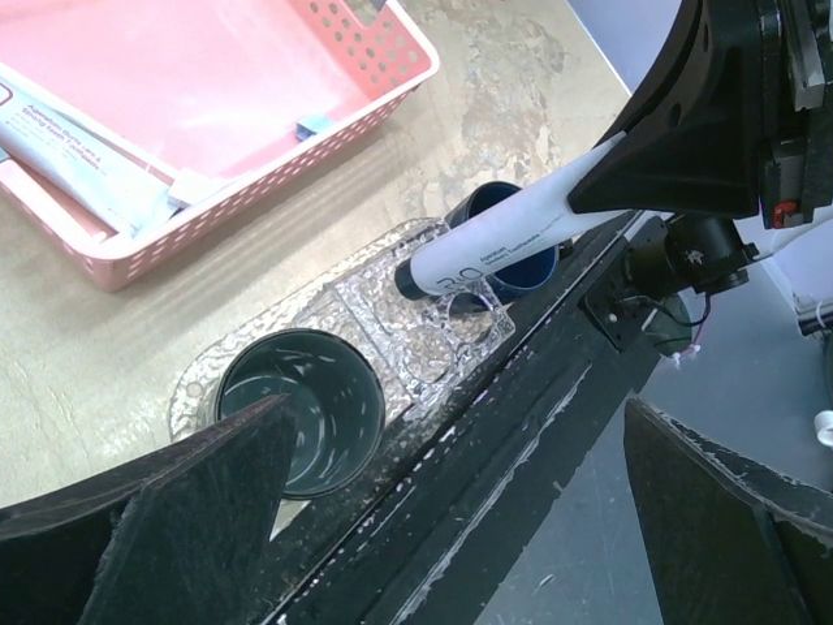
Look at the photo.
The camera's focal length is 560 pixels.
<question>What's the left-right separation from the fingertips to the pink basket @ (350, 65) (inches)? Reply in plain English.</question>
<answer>The horizontal offset in the image from the tool tip to the pink basket is 4.3 inches left.</answer>
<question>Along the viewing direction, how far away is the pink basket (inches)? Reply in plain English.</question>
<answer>The range from the camera to the pink basket is 18.9 inches.</answer>
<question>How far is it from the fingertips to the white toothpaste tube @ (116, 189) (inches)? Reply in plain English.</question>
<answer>The Euclidean distance from the gripper fingertips to the white toothpaste tube @ (116, 189) is 12.3 inches.</answer>
